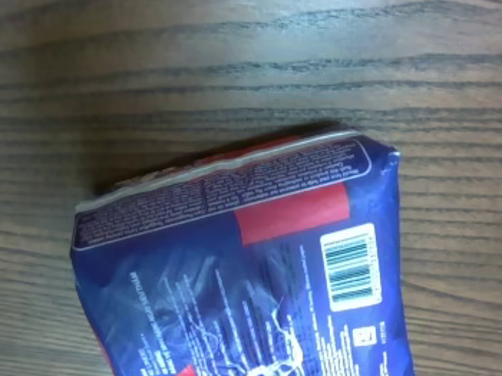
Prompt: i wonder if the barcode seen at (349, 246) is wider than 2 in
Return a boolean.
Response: false

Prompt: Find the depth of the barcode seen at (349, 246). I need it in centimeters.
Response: approx. 16.0 cm

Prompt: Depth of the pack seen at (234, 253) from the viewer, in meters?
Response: approx. 0.160 m

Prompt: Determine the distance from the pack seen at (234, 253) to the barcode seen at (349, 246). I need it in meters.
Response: approx. 0.039 m

